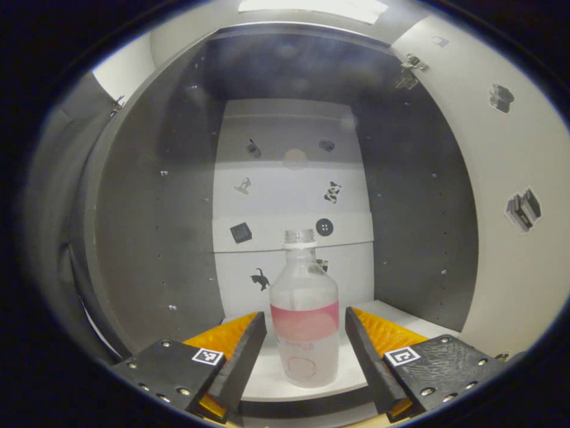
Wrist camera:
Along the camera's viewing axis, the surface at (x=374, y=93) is 34.5 cm out.
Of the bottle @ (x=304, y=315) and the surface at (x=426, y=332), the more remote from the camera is the surface at (x=426, y=332).
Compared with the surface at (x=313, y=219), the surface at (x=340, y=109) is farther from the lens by 7.4 cm.
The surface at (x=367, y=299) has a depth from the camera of 39.9 cm.
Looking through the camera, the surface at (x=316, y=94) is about 45.2 cm away.
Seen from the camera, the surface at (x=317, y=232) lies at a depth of 41.7 cm.
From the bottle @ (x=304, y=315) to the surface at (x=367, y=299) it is 36.2 cm.
